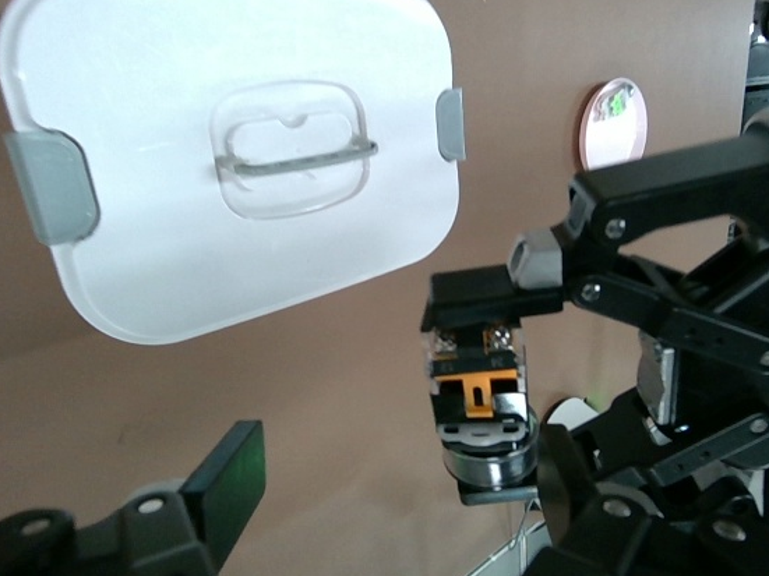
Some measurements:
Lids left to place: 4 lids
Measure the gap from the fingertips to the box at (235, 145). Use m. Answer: The box at (235, 145) is 0.277 metres away.
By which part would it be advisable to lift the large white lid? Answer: By its central handle
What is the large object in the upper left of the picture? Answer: A container lid with clips
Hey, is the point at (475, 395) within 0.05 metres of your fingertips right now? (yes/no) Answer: yes
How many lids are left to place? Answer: There are 4 lids left to place.
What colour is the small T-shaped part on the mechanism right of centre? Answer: Orange
